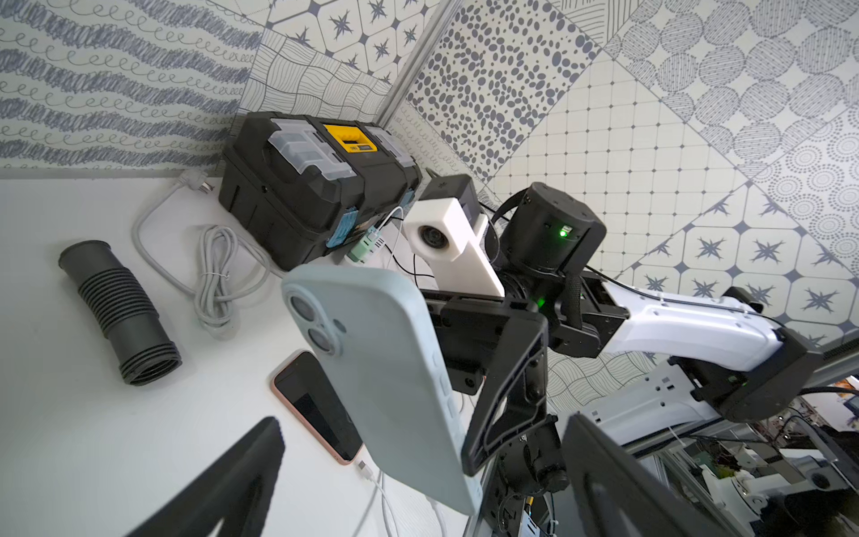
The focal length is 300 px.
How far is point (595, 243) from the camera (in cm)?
24.6
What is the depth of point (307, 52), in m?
0.565
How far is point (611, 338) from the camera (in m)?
0.284
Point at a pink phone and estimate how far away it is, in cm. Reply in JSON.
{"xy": [302, 388], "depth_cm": 41.7}
